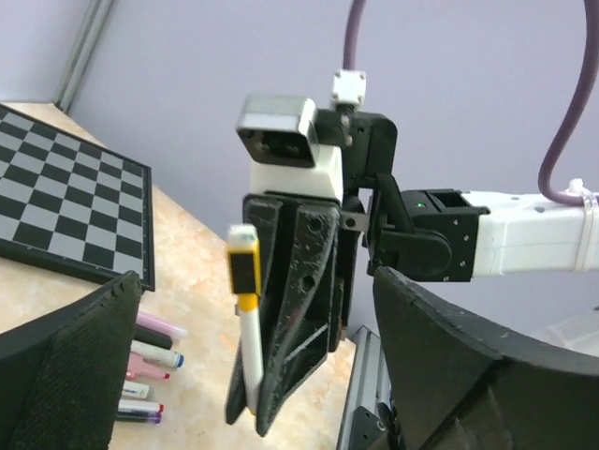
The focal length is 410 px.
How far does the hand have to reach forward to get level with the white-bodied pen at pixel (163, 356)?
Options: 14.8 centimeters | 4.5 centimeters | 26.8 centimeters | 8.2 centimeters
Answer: 8.2 centimeters
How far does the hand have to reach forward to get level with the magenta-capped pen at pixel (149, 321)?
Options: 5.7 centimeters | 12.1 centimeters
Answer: 12.1 centimeters
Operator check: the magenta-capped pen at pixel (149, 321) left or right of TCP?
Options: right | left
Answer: left
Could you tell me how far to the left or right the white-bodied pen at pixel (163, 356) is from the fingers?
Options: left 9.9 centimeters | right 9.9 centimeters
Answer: left 9.9 centimeters
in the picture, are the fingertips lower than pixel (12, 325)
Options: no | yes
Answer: no
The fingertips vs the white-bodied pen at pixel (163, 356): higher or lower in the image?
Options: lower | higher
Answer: higher
